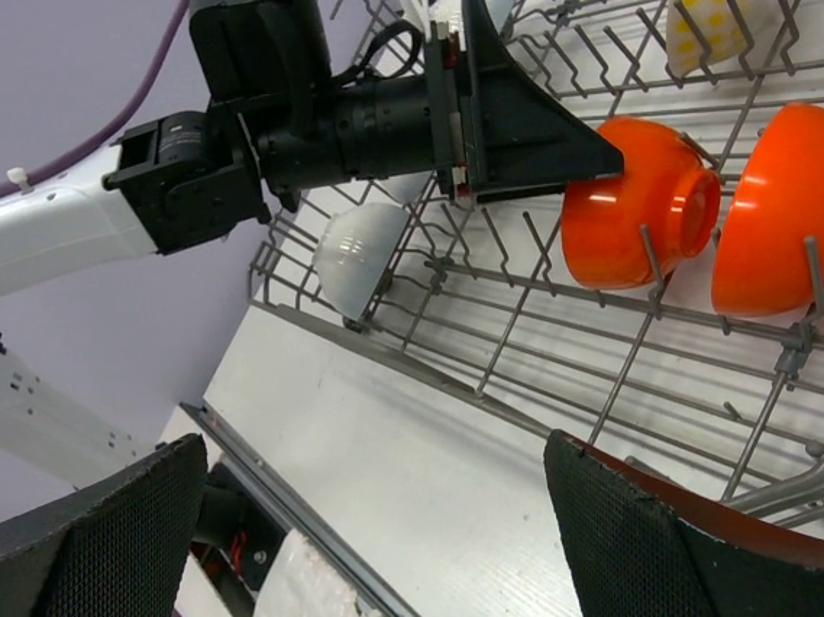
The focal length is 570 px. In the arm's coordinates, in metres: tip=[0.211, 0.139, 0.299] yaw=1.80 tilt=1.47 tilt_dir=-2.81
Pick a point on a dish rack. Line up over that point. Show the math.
Dish rack: pixel (713, 401)
Going straight down, the gripper lands at: (722, 572)
Error right in the picture ≈ 0.024 m
Error up in the picture ≈ 0.099 m
Picture right, in the arm's axes = (cos(yaw), sin(yaw)) = (cos(1.80), sin(1.80)) = (-0.227, 0.974)
Picture up, in the arm's axes = (-sin(yaw), cos(yaw)) = (-0.974, -0.227)
Move = error right * picture right + error up * picture up = 0.024 * (-0.227, 0.974) + 0.099 * (-0.974, -0.227) = (-0.102, 0.001) m
New position = tip + move = (0.211, 0.139) + (-0.102, 0.001) = (0.109, 0.140) m
Distance to move = sqrt((-0.102)^2 + 0.001^2) = 0.102 m
Already lined up (within 0.02 m)? 0.102 >= 0.02, so no
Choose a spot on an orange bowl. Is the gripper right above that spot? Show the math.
Orange bowl: pixel (665, 191)
Going straight down, the gripper lands at: (722, 572)
Error right in the picture ≈ 0.057 m, ignoring height (the point only appears left of the landing spot because of the viewpoint)
Error up in the picture ≈ 0.181 m
Picture right, in the arm's axes = (cos(yaw), sin(yaw)) = (cos(1.80), sin(1.80)) = (-0.227, 0.974)
Picture up, in the arm's axes = (-sin(yaw), cos(yaw)) = (-0.974, -0.227)
Move = error right * picture right + error up * picture up = 0.057 * (-0.227, 0.974) + 0.181 * (-0.974, -0.227) = (-0.189, 0.014) m
New position = tip + move = (0.211, 0.139) + (-0.189, 0.014) = (0.022, 0.153) m
Distance to move = sqrt((-0.189)^2 + 0.014^2) = 0.190 m
Lined up (within 0.02 m)? 0.190 >= 0.02, so no
